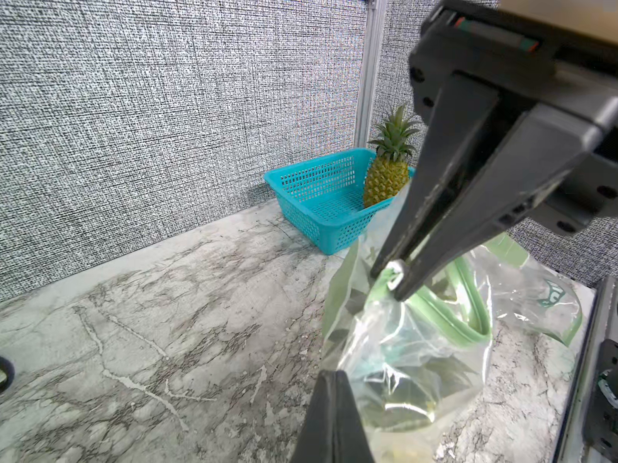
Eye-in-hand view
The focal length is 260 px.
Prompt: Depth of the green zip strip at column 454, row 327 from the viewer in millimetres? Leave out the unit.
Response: 116

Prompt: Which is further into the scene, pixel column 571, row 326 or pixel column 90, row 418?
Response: pixel column 571, row 326

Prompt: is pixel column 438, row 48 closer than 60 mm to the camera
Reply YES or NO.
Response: NO

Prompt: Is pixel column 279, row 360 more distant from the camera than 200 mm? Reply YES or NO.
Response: YES

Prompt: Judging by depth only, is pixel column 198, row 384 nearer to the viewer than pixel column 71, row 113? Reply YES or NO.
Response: YES

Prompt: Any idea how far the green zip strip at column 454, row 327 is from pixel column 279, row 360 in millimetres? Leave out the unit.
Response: 317

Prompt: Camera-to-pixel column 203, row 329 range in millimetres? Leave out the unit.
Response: 418

